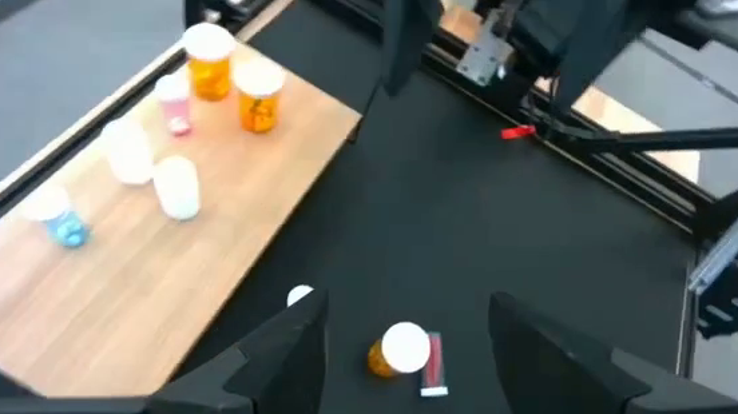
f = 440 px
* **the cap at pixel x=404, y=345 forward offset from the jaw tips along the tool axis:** 9.1 in
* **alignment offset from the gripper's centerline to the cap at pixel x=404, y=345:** right: 0.7 in, then down: 6.6 in
